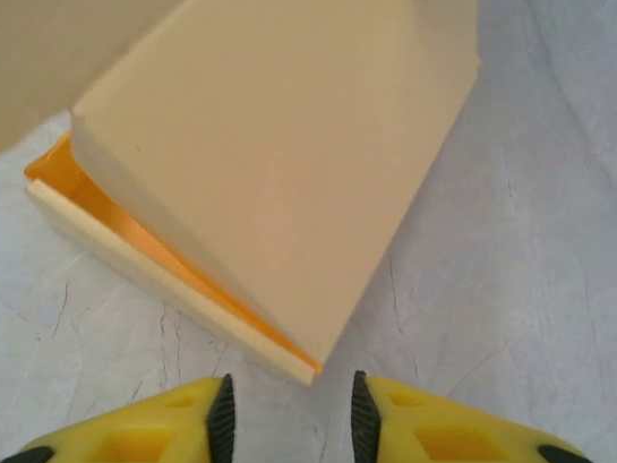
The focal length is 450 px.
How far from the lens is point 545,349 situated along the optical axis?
22.5 centimetres

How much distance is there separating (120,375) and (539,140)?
0.246 metres

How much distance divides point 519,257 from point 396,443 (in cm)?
19.4

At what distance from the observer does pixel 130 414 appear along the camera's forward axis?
72 millimetres

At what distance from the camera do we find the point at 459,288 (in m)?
0.214

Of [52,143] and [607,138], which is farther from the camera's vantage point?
[607,138]

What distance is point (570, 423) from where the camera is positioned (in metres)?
0.220

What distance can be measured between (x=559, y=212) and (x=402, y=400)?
0.215m

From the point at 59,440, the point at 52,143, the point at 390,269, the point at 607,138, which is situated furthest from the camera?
the point at 607,138

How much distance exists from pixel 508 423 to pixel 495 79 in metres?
0.232

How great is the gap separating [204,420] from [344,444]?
0.402 feet

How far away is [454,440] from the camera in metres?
0.071

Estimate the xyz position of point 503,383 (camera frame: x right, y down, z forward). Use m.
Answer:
(0.091, 0.071, 0.211)

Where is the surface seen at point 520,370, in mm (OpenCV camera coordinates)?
(101, 67, 216)

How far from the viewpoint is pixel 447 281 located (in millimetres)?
212

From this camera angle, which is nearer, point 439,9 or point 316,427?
point 439,9

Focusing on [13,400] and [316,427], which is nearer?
[13,400]

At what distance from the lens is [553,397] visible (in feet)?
0.720

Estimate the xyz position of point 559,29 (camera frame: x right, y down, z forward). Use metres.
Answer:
(0.160, -0.129, 0.290)

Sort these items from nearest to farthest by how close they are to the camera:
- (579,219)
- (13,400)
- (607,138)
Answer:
(13,400) < (579,219) < (607,138)

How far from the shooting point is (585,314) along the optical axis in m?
0.241

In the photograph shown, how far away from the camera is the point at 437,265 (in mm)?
212

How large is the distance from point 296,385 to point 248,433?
0.082ft
